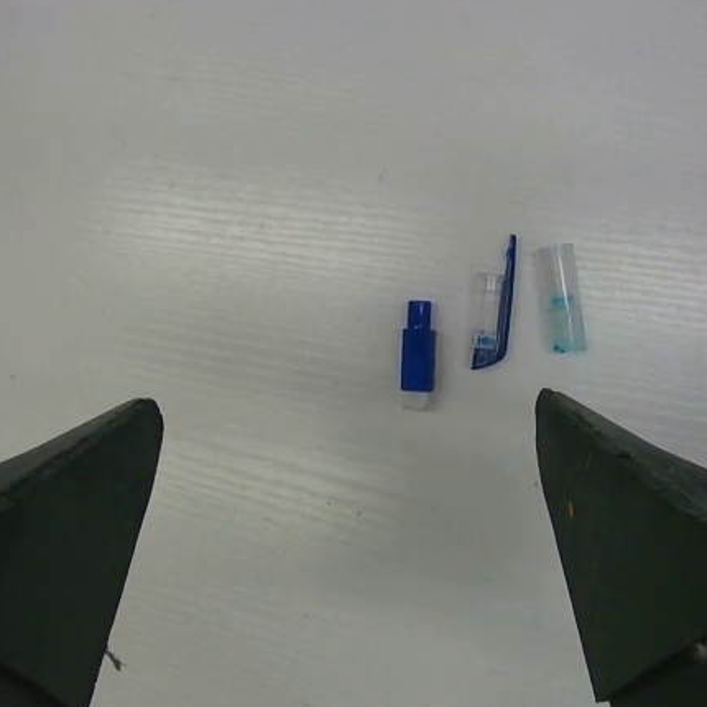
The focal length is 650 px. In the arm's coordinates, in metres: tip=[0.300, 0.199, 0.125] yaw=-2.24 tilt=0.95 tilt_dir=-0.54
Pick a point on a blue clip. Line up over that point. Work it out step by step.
Blue clip: pixel (494, 323)
Where the gripper would land: (403, 392)
Offset right in the picture ≈ 0.034 m
Offset up in the picture ≈ 0.025 m
Picture right, in the arm's axes = (cos(yaw), sin(yaw)) = (cos(-2.24), sin(-2.24)) = (-0.620, -0.784)
Picture up, in the arm's axes = (-sin(yaw), cos(yaw)) = (0.784, -0.620)
Move = offset right · picture right + offset up · picture up = 0.034 · (-0.620, -0.784) + 0.025 · (0.784, -0.620) = (-0.001, -0.042) m
New position = tip + move = (0.300, 0.199) + (-0.001, -0.042) = (0.299, 0.157) m
Length of the move = √((-0.001)² + (-0.042)²) = 0.042 m
Lined up before moving (within 0.02 m)? 0.042 ≥ 0.02, so no
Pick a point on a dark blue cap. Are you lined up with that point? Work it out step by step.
Dark blue cap: pixel (416, 355)
Where the gripper would land: (403, 392)
Offset right in the picture ≈ 0.006 m
Offset up in the picture ≈ 0.014 m
Picture right, in the arm's axes = (cos(yaw), sin(yaw)) = (cos(-2.24), sin(-2.24)) = (-0.620, -0.784)
Picture up, in the arm's axes = (-sin(yaw), cos(yaw)) = (0.784, -0.620)
Move = offset right · picture right + offset up · picture up = 0.006 · (-0.620, -0.784) + 0.014 · (0.784, -0.620) = (0.007, -0.013) m
New position = tip + move = (0.300, 0.199) + (0.007, -0.013) = (0.307, 0.186) m
Length of the move = √(0.007² + (-0.013)²) = 0.015 m
Lined up (within 0.02 m)? 0.015 < 0.02, so yes
